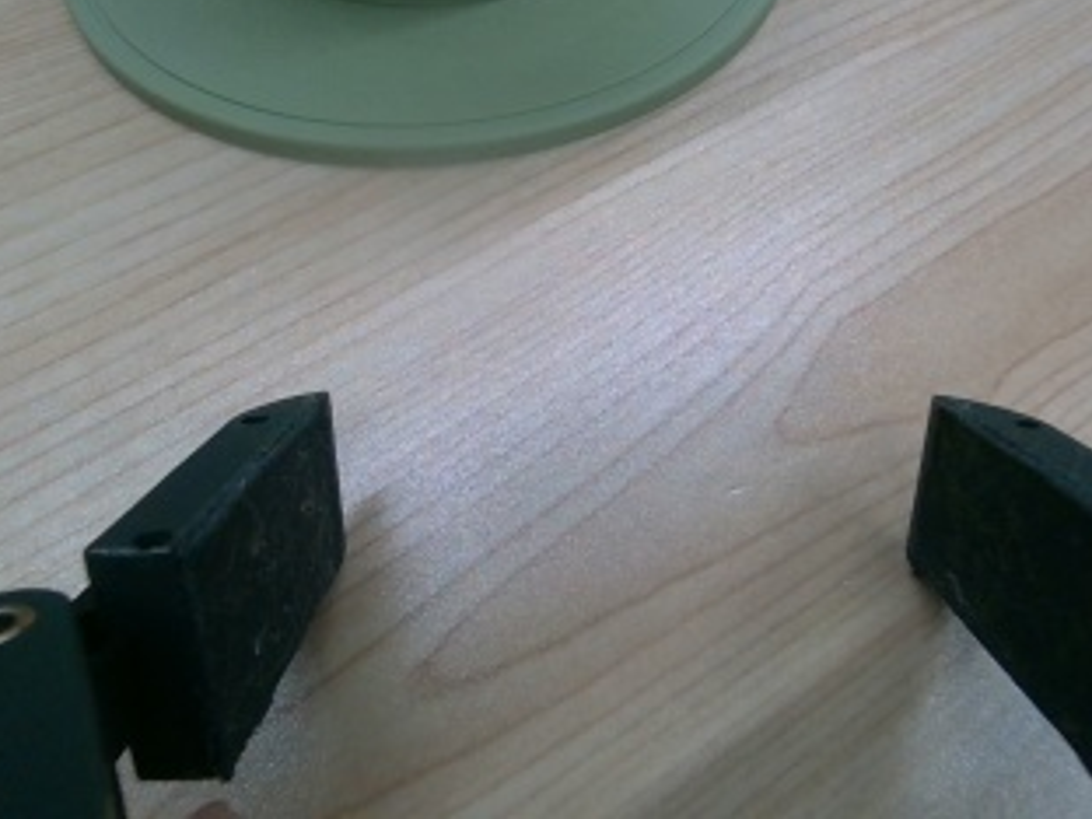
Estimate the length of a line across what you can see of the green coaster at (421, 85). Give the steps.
Actual size ≈ 11.5 cm
Edge pixels: (110, 71), (712, 71)
Apparent size = 712 - 110 = 602 px
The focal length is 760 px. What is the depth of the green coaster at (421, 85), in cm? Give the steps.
Distance from the camera = focal length × actual size / apparent size = 760 × 11.5 / 602 = 14.5 cm
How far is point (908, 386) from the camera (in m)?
0.114
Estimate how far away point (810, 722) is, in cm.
9.1
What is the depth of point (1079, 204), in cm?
13.2
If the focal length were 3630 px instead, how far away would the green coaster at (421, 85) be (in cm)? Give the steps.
Distance from the camera = focal length × actual size / apparent size = 3630 × 11.5 / 602 = 69.3 cm
